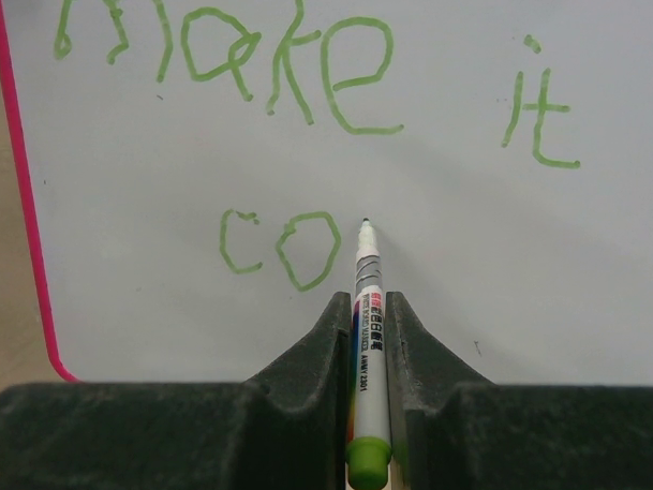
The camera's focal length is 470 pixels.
Operator: From the camera's viewpoint, is the spot at (336,186) closer in than the spot at (415,325)?
A: Yes
B: No
Robot: B: No
Operator: From the camera's point of view, is the spot at (351,316) or the spot at (485,89) farther away?
A: the spot at (351,316)
B: the spot at (485,89)
Robot: B: the spot at (485,89)
Operator: What distance separates the spot at (567,104) from the camera?
A: 802 mm
B: 309 mm
C: 498 mm
D: 192 mm
Robot: D: 192 mm
Operator: What is the Euclidean distance between the spot at (567,104) and the spot at (485,89)?
A: 8 mm
B: 17 mm
C: 37 mm
Robot: C: 37 mm
Operator: camera to the spot at (297,158) distance pls
A: 217 mm
B: 120 mm
Robot: A: 217 mm
Operator: I want to know how far the spot at (290,12) is from the camera.
A: 194 mm
B: 100 mm
Robot: A: 194 mm
Operator: Give me the direct distance from the spot at (415,325) to the spot at (351,316).
A: 30 mm
B: 53 mm
Robot: A: 30 mm
